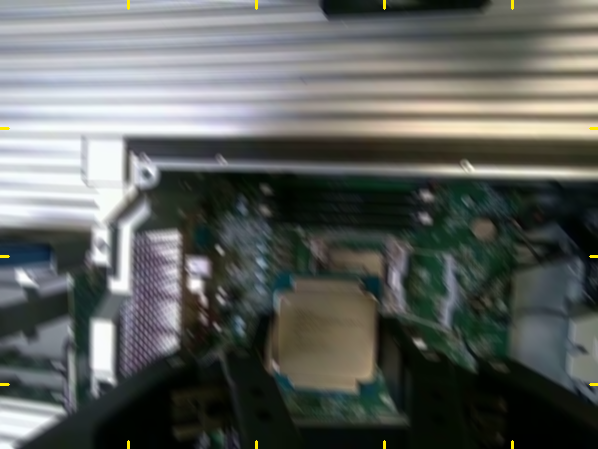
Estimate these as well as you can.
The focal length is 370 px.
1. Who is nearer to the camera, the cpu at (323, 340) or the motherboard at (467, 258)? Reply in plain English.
The cpu is the nearer one.
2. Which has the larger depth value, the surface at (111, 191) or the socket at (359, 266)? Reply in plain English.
The socket at (359, 266).
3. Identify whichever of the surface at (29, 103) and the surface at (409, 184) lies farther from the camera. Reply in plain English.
I think the surface at (29, 103).
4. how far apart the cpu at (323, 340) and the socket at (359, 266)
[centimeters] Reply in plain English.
Best guess: 22.0 centimetres.
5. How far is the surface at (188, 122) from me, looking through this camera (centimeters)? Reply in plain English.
Looks like 40.5 centimetres.
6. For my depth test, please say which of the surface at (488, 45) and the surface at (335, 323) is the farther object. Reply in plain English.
The surface at (488, 45) sits farther back.
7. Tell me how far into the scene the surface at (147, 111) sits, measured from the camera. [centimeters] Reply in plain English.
Around 41.2 centimetres.
